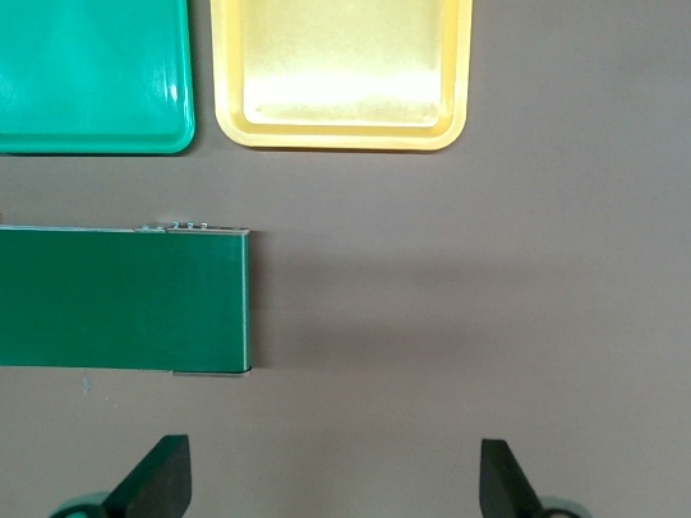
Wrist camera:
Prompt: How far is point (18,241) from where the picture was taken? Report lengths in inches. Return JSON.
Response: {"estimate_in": 20.4}

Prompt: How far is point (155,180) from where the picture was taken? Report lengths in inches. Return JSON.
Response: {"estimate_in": 22.5}

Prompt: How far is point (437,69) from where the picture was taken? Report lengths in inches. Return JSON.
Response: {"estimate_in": 21.2}

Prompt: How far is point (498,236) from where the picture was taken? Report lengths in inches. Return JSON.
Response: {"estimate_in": 22.3}

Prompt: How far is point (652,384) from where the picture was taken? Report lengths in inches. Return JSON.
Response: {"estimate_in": 23.3}

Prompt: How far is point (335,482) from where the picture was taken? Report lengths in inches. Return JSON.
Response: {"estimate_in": 24.8}

